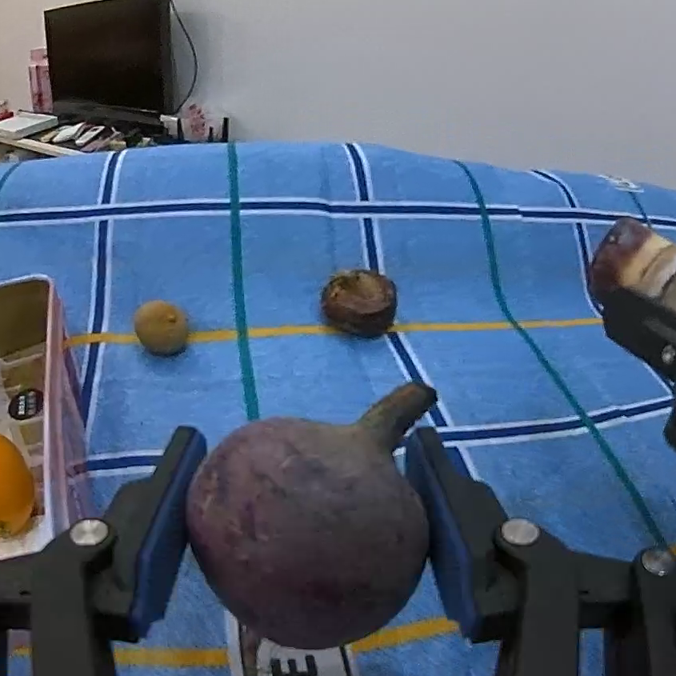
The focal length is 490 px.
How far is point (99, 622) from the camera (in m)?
0.060
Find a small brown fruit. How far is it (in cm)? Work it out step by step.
Location: (162, 326)
Edge pixels: (155, 300), (168, 357)
Span in pixels = sqrt((168 - 155)**2 + (357 - 300)**2) = 58 px
Real span ~ 2.9 cm
Distance from the camera = focal length * real span / span in pixels = 490 * 2.9 / 58 = 24.5 cm
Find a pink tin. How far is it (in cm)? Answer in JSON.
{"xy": [56, 345], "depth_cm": 17.5}
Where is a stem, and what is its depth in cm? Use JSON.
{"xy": [398, 411], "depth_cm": 10.4}
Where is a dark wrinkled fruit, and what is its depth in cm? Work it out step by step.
Location: (360, 302)
Edge pixels: (319, 303), (397, 303)
Span in pixels = 397 - 319 = 78 px
Real span ~ 4.0 cm
Distance from the camera = focal length * real span / span in pixels = 490 * 4.0 / 78 = 25.1 cm
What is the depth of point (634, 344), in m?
0.129
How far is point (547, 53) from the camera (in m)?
0.982
